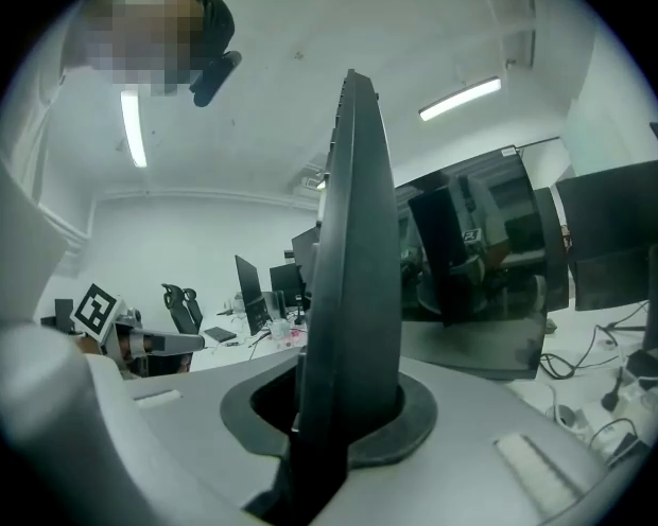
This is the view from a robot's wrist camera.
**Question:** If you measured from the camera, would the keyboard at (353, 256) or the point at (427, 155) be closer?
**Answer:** The keyboard at (353, 256).

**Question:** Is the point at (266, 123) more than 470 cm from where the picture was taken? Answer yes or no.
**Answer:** No.

